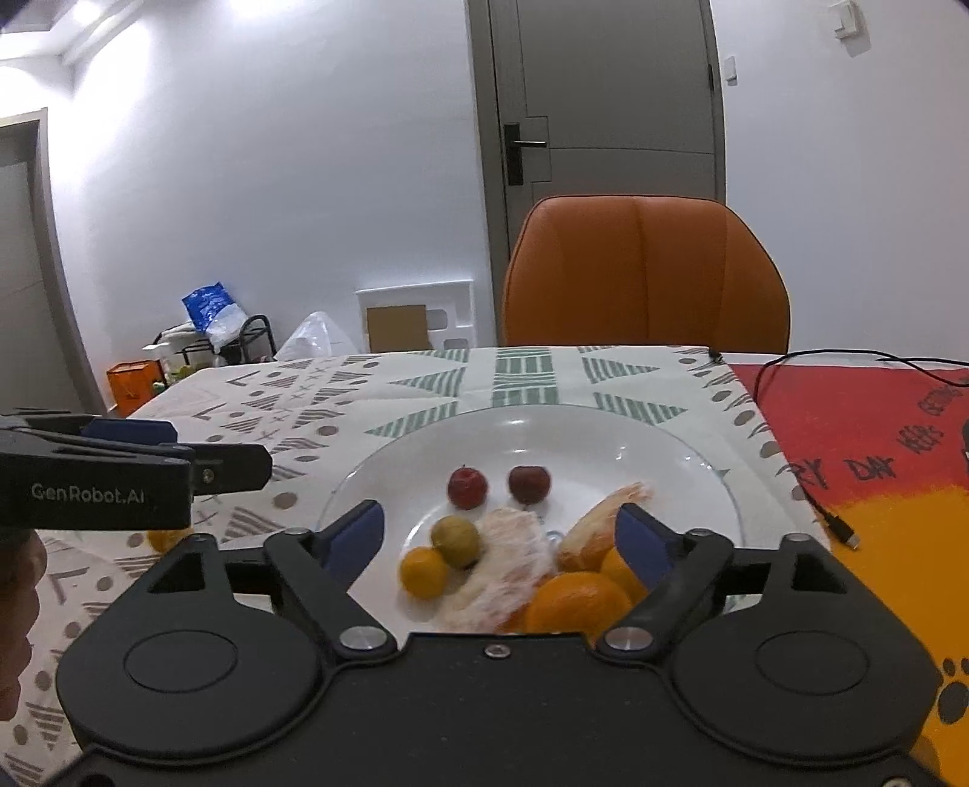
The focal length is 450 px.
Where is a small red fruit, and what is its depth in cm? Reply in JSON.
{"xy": [466, 487], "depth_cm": 25.6}
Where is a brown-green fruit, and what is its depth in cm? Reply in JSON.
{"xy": [455, 536], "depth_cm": 21.1}
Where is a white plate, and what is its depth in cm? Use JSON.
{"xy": [593, 452], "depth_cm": 27.0}
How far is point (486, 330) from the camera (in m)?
1.712
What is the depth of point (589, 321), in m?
0.674
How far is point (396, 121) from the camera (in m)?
1.385
